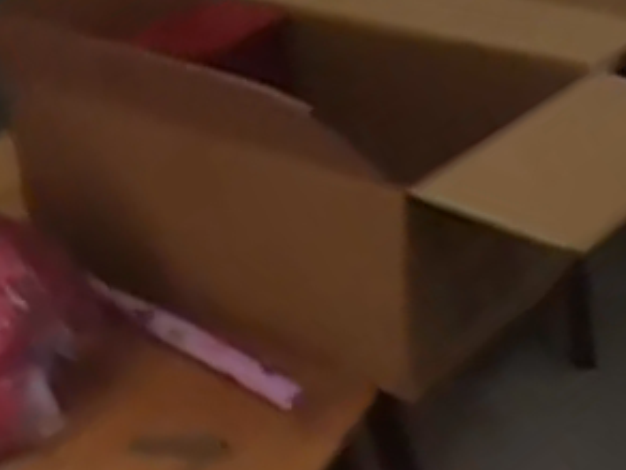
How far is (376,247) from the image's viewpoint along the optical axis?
4.005 ft

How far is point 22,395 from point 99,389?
0.082m

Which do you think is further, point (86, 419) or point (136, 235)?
point (136, 235)

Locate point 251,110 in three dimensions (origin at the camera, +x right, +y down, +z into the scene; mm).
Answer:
(-58, -119, 1184)

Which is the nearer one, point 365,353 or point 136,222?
point 365,353

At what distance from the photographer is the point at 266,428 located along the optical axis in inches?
49.66

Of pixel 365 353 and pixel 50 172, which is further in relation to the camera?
pixel 50 172

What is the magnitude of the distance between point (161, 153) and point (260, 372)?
0.874 feet

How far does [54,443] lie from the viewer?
4.163ft

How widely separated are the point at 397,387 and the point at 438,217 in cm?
23.3

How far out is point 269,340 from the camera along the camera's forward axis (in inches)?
56.42

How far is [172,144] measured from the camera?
136.0cm

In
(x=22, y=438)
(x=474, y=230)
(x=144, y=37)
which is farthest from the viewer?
(x=144, y=37)

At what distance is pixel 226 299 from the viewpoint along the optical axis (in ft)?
4.707

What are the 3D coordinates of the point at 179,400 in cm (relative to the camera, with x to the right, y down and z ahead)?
(-14.2, 17.5, 130.9)

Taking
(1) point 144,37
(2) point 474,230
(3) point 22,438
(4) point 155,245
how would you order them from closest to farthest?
(2) point 474,230 < (3) point 22,438 < (4) point 155,245 < (1) point 144,37

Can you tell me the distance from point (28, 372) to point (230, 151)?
0.309m

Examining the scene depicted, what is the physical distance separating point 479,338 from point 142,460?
35.8 centimetres

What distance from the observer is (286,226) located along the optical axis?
1.296m

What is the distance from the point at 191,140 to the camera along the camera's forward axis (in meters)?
1.328

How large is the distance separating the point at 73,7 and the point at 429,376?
0.939 metres

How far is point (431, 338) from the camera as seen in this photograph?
4.103 ft

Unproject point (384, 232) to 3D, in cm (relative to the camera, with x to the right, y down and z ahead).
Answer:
(7.0, -0.2, 120.2)
